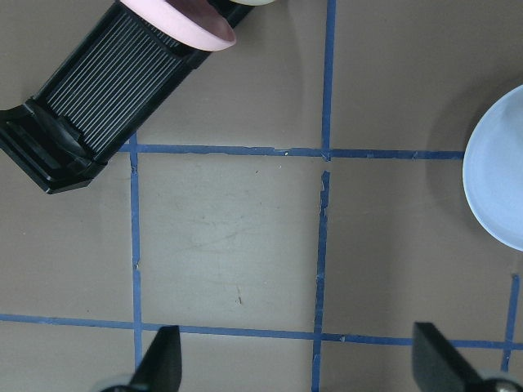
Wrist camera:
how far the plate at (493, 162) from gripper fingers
About 394 millimeters.
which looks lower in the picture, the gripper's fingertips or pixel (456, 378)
Pixel (456, 378).
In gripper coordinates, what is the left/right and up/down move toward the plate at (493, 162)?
Right by 254 millimeters, then up by 66 millimeters.
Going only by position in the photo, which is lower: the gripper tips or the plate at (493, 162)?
The gripper tips.
